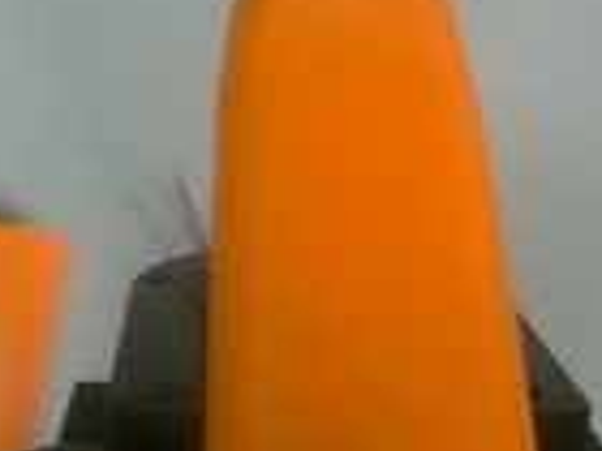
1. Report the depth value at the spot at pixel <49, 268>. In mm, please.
Roughly 141 millimetres from the viewpoint.
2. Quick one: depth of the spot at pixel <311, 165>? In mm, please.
About 83 millimetres from the camera.
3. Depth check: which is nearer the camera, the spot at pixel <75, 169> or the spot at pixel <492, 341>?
The spot at pixel <492, 341> is nearer.
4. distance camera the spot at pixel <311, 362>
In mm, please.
75 millimetres, roughly.
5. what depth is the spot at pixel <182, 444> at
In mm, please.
Around 80 millimetres.
